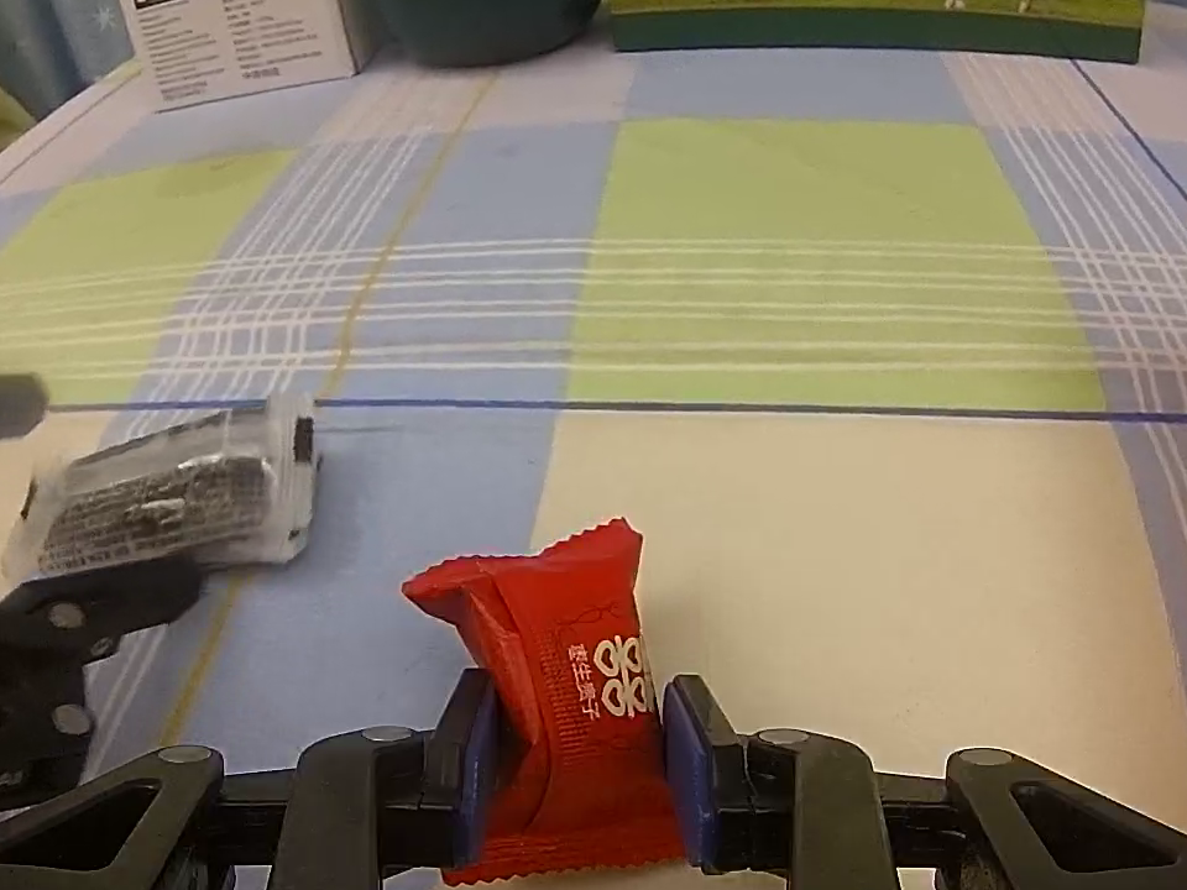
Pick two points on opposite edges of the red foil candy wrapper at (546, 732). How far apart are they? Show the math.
True size ≈ 5.0 cm
Endpoints: (520, 556), (567, 869)
Apparent size = √((567 - 520)² + (869 - 556)²) = 317 px
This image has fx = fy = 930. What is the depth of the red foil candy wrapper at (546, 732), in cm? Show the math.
Distance = focal length × true size / apparent size = 930 × 5.0 / 317 = 14.7 cm
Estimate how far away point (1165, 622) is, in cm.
17.1
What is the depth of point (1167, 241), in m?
0.264
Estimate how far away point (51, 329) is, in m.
0.315
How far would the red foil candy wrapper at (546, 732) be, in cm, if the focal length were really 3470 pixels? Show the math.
Distance = focal length × true size / apparent size = 3470 × 5.0 / 317 = 54.7 cm
